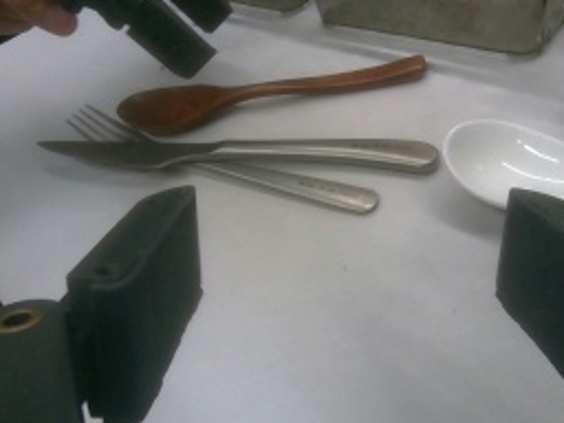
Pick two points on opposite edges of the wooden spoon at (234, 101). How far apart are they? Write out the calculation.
Real size ≈ 17.4 cm
Edge pixels: (120, 118), (421, 75)
Size in the image = √((421 - 120)² + (118 - 75)²) = 304 px
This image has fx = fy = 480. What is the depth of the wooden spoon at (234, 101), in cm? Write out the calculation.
Distance = focal length · real size / size in the image = 480 · 17.4 / 304 = 27.5 cm
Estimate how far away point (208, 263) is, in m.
0.209
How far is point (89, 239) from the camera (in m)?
0.242
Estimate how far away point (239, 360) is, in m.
0.173
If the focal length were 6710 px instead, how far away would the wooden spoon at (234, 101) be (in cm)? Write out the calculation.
Distance = focal length · real size / size in the image = 6710 · 17.4 / 304 = 384.1 cm
